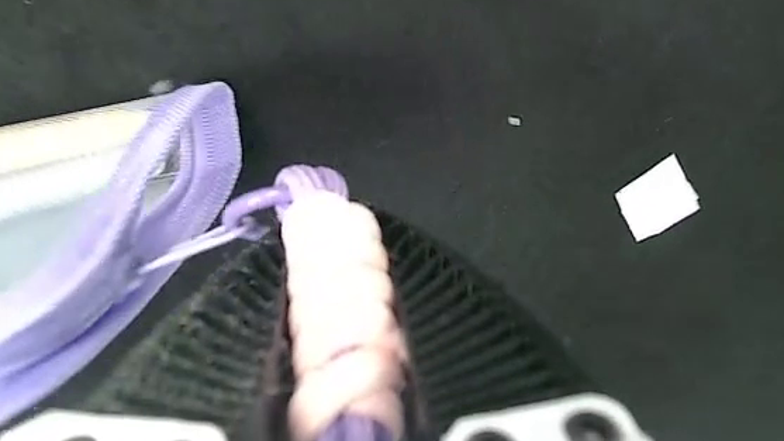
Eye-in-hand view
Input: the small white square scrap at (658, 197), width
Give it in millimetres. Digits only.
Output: 26
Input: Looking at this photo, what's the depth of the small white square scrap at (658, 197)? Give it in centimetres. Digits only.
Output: 22.4
